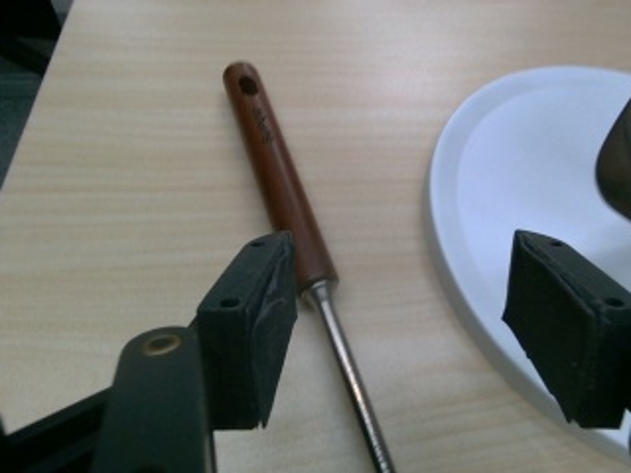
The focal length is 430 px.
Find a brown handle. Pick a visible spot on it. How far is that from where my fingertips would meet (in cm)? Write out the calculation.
Where the fingertips would meet: pixel (401, 261), depth ≈ 11.2 cm
Brown handle: pixel (280, 188), depth ≈ 17.2 cm
Forward = object depth − fingertip depth = 17.2 − 11.2 = 6.0 cm
Right of the fingertips ≈ -4.3 cm
Down from the fingertips ≈ -2.6 cm
Straight-line distance = √(forward² + right² + down²) = √(6.0² + (-4.3)² + (-2.6)²) = 7.8 cm
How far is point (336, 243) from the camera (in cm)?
18.1
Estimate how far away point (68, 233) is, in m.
0.17
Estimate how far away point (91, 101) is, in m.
0.20
